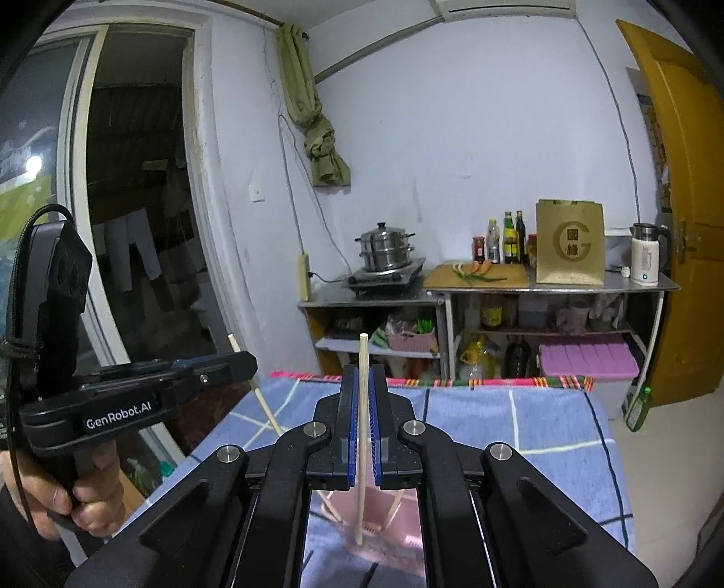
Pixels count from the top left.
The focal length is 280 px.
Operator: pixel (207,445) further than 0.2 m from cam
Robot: yep
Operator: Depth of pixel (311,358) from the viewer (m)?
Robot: 1.53 m
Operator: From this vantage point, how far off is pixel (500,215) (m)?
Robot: 1.26 m
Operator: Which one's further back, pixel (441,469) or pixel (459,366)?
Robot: pixel (459,366)
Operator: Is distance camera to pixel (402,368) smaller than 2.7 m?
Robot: yep
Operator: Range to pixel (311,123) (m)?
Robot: 1.39 m
